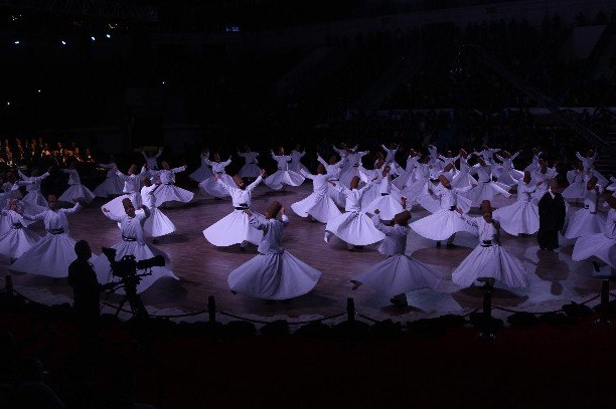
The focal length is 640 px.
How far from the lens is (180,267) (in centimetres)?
1318

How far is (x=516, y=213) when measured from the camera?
15137 millimetres

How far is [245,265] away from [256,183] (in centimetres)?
366

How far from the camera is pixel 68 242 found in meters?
12.3

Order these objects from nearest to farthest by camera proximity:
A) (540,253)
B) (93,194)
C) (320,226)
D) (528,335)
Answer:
(528,335) → (540,253) → (320,226) → (93,194)

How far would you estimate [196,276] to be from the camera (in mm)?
12516

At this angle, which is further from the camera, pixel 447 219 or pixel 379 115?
pixel 379 115

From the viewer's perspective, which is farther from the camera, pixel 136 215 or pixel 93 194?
pixel 93 194

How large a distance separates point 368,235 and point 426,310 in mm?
3996

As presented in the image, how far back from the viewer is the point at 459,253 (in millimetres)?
13992

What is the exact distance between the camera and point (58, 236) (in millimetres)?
12255

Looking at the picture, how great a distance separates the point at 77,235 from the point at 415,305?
968cm

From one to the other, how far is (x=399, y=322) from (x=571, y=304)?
106 inches

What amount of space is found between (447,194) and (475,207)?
5082mm

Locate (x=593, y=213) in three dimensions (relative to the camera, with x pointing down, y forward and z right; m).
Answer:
(0.20, 13.93, 6.20)

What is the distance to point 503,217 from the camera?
603 inches

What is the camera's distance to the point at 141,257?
11473 millimetres

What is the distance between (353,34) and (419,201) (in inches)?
927

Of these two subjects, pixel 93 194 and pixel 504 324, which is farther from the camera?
pixel 93 194

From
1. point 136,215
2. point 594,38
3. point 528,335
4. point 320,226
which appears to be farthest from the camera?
point 594,38

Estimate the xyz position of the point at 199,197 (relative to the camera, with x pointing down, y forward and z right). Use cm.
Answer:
(-24, 2242, -376)

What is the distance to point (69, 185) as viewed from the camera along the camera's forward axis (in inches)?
841

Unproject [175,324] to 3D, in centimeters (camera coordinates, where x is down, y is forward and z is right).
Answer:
(173, 934, -191)
